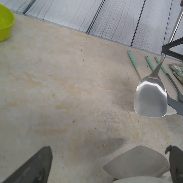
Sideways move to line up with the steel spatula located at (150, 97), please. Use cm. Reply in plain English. Seen from the wrist camera, the steel spatula located at (150, 97) is offset from the fingertips by 10 cm to the right.
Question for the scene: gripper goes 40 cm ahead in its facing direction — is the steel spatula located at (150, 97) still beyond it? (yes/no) no
